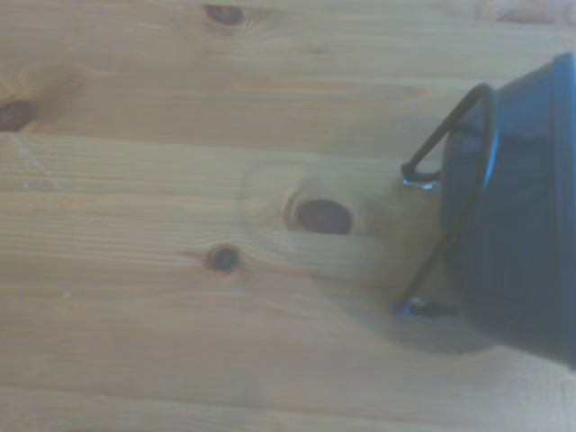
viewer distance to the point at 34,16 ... 14 inches
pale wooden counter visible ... 1
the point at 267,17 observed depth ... 14 inches
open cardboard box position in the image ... open cardboard box not found
